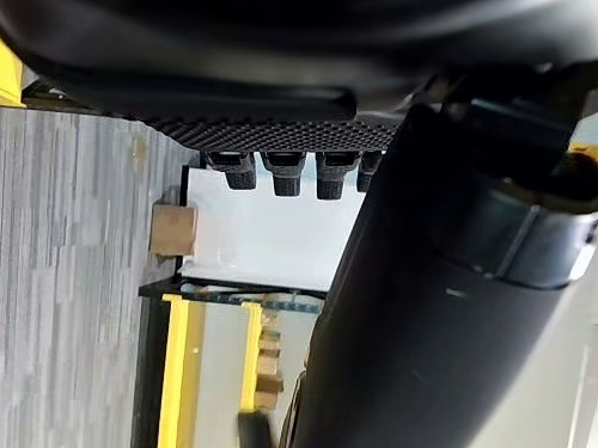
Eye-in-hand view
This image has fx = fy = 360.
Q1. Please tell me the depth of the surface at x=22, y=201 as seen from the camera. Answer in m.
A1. The surface at x=22, y=201 sits about 0.977 m away.

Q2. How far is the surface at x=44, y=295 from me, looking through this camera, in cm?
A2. The camera is 108.6 cm from the surface at x=44, y=295.

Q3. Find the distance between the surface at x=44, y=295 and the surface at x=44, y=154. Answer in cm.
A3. Looks like 40.4 cm.

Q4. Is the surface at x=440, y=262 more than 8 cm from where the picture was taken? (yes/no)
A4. no

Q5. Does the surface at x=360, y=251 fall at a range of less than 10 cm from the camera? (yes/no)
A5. yes

